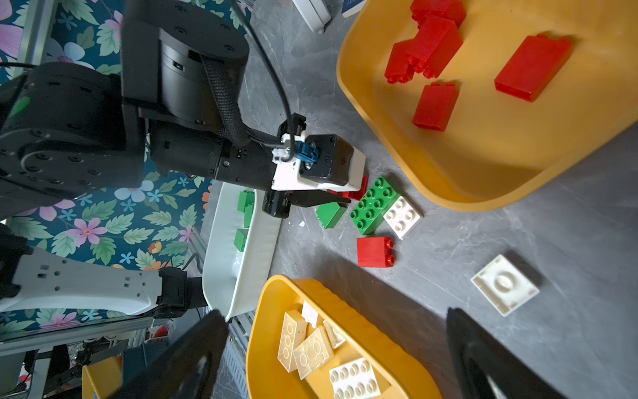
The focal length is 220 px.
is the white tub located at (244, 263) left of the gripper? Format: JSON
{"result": true}
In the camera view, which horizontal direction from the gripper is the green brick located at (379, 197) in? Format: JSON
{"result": "right"}
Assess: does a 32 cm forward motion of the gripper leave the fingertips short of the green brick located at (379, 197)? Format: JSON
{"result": false}
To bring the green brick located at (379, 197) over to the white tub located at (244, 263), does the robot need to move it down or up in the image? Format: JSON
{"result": "down"}
